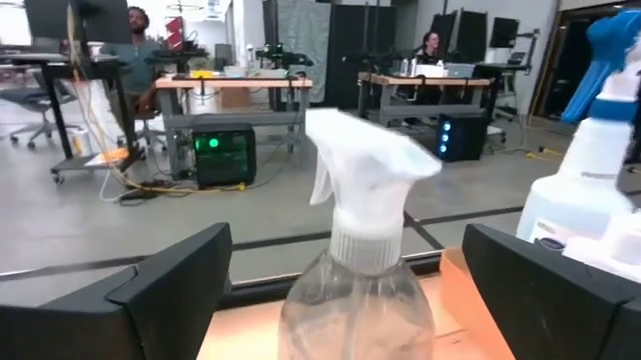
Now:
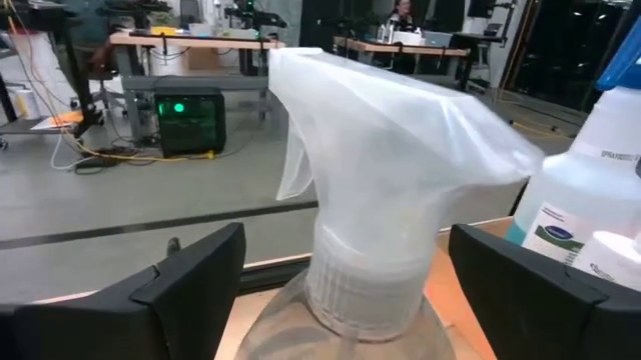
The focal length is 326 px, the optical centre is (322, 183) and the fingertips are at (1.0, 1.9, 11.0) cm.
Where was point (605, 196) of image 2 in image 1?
[586, 210]
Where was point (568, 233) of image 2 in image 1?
[559, 243]
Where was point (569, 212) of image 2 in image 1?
[558, 225]
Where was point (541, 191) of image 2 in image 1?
[534, 209]
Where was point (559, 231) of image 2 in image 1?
[552, 242]
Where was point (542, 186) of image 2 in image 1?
[535, 204]
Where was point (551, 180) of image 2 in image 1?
[542, 198]
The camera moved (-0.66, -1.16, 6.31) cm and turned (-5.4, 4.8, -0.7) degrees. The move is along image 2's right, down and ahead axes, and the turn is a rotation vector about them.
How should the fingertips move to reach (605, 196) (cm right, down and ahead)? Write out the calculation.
In image 1: (586, 210)
Lens distortion: small
With the camera's turn undone = (586, 210) rotated by (5.4, -4.8, 0.7) degrees = (543, 181)
Parallax in x = 543 - 605 = -62 px
Pixels from centre = 543 - 322 = 221 px
Depth = (focal length · move right - pixels from centre · move ahead) / parallax = (326 · (-0.66) - 221 · 6.31) / (-62) = (-215.16 - 1394.51) / (-62) = -1609.67 / (-62) = 26.0 cm
Right of the camera ≈ 22.9 cm
Down from the camera ≈ 1.1 cm
Offset = (right, down, depth) - fingertips = (22.9, 1.1, 26.0) - (1.0, 1.9, 11.0) = (21.9, -0.8, 15.0) cm
Between the fingers? no
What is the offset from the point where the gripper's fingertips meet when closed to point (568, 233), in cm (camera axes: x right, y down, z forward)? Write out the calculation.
In image 1: (559, 243)
Lens distortion: small
With the camera's turn undone = (559, 243) rotated by (5.4, -4.8, 0.7) degrees = (516, 212)
Parallax in x = 516 - 568 = -52 px
Pixels from centre = 516 - 322 = 194 px
Depth = (focal length · move right - pixels from centre · move ahead) / parallax = (326 · (-0.66) - 194 · 6.31) / (-52) = (-215.16 - 1224.14) / (-52) = -1439.3 / (-52) = 27.7 cm
Right of the camera ≈ 21.2 cm
Down from the camera ≈ 4.3 cm
Offset = (right, down, depth) - fingertips = (21.2, 4.3, 27.7) - (1.0, 1.9, 11.0) = (20.2, 2.4, 16.7) cm
Between the fingers? no
